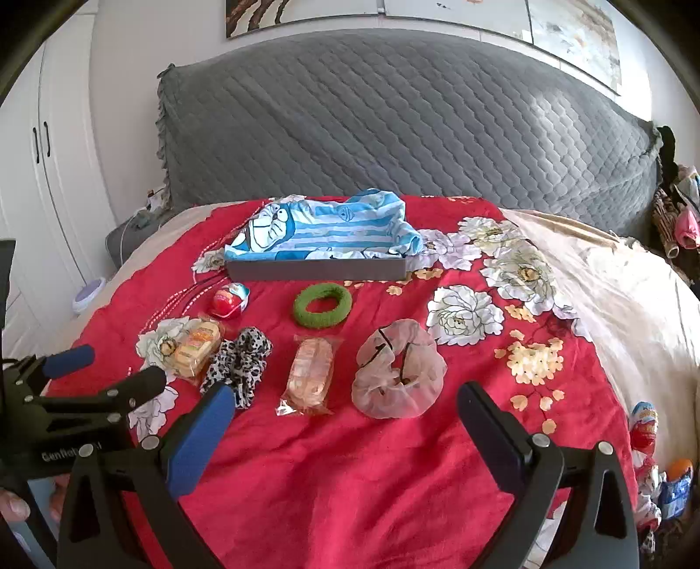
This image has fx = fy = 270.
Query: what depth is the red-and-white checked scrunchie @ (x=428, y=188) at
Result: can't see any red-and-white checked scrunchie
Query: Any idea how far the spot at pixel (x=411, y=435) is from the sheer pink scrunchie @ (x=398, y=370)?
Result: 63 millimetres
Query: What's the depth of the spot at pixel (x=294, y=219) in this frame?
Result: 570 millimetres
